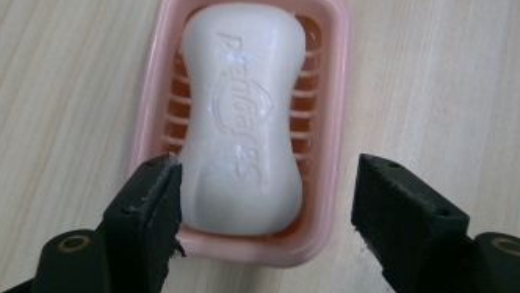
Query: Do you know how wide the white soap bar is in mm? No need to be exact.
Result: 36 millimeters
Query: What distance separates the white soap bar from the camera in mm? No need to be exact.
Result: 127 millimeters
